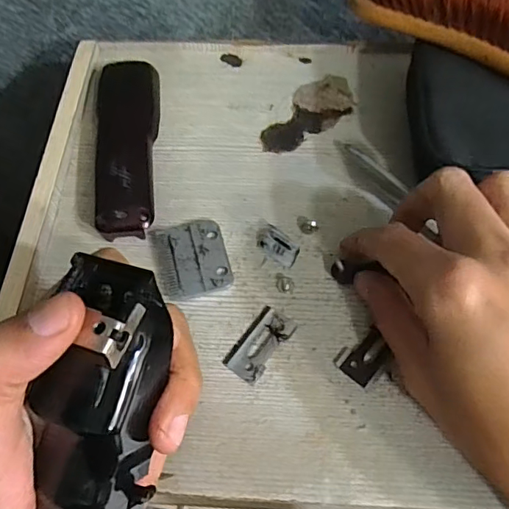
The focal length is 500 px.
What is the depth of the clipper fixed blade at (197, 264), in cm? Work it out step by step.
Edge pixels: (182, 223), (201, 296)
Real span ~ 4.3 cm
Span in pixels = sqrt((201 - 182)**2 + (296 - 223)**2) = 75 px
Depth = focal length * real span / span in pixels = 500 * 4.3 / 75 = 28.7 cm
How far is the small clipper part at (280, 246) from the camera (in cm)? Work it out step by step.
Edge pixels: (257, 231), (296, 260)
Real span ~ 2.8 cm
Span in pixels = sqrt((296 - 257)**2 + (260 - 231)**2) = 49 px
Depth = focal length * real span / span in pixels = 500 * 2.8 / 49 = 28.6 cm
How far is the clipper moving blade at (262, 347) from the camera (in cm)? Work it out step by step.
Edge pixels: (282, 314), (236, 375)
Real span ~ 4.0 cm
Span in pixels = sqrt((282 - 236)**2 + (375 - 314)**2) = 76 px
Depth = focal length * real span / span in pixels = 500 * 4.0 / 76 = 26.3 cm
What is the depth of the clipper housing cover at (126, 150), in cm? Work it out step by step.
Edge pixels: (130, 60), (126, 236)
Real span ~ 11.3 cm
Span in pixels = sqrt((130 - 126)**2 + (236 - 60)**2) = 176 px
Depth = focal length * real span / span in pixels = 500 * 11.3 / 176 = 32.1 cm
